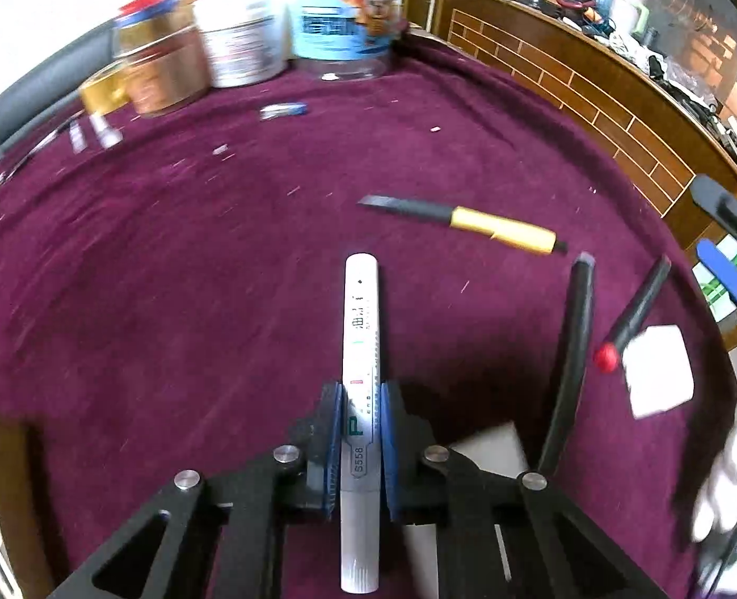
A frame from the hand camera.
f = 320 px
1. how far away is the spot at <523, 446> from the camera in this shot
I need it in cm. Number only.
12.3
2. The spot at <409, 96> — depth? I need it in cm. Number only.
25.2
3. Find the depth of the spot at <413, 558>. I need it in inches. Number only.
3.9
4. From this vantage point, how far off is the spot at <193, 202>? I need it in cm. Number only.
17.5
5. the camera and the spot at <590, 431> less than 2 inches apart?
No
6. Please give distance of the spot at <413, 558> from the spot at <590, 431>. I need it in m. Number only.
0.107
